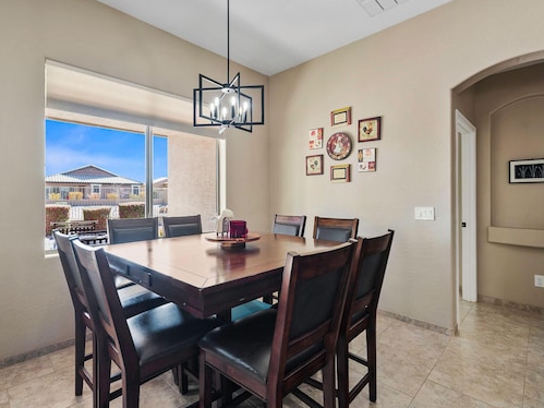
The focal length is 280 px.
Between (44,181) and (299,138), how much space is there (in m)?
2.68

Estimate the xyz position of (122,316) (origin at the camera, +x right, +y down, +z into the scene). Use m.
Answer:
(-0.61, 0.46, 1.17)

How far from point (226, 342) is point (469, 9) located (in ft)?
10.4

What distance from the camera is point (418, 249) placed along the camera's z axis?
271cm

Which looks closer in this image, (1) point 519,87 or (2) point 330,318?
(2) point 330,318

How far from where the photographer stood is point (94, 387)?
1.51m

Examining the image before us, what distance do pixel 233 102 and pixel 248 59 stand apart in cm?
183

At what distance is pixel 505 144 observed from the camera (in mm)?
3137

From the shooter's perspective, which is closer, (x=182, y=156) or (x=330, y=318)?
(x=330, y=318)

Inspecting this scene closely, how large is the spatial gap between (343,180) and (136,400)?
271cm

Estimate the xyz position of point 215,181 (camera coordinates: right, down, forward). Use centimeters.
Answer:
(-74, -29, 373)

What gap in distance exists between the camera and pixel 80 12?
243 cm

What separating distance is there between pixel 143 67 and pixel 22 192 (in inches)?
60.7

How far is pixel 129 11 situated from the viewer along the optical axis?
8.75 feet

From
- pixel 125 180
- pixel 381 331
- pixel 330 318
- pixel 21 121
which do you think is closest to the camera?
pixel 330 318

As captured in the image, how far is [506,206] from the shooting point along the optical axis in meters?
3.14

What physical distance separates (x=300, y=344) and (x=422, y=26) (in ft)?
9.92

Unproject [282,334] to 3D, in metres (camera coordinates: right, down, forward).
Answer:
(0.04, 0.46, 1.01)

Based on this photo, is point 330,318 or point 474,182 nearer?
point 330,318

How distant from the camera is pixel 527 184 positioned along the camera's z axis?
301 centimetres

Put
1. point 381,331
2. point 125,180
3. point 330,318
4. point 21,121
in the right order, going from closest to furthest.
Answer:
point 330,318
point 21,121
point 381,331
point 125,180

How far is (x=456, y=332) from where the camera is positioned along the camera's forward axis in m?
2.54

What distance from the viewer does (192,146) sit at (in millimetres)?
3649
